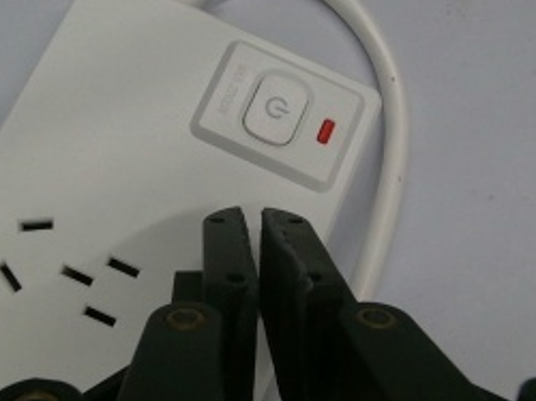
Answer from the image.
Should a person facing the camera turn left to look at the white power strip seen at (179, 121)?
=> No.
Assuming x increases rightward, does the white power strip seen at (179, 121) have a smaller x-coordinate than the image's centre pixel?
=> Yes.
